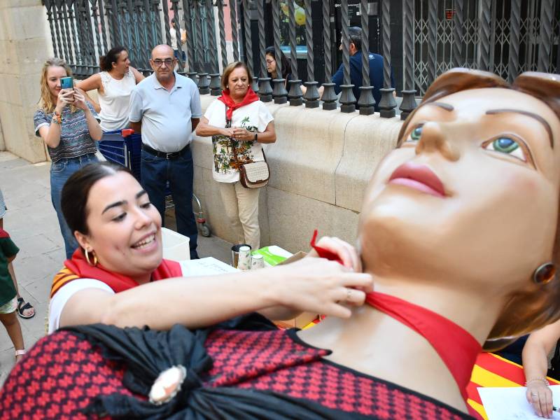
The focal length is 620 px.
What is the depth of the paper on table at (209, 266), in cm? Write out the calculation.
Edge pixels: (182, 275), (237, 269)
Actual size ≈ 30.9 cm
Apparent size = √((237 − 182)² + (275 − 269)²) = 55 px
Distance = focal length × actual size / apparent size = 620 × 30.9 / 55 = 348.3 cm
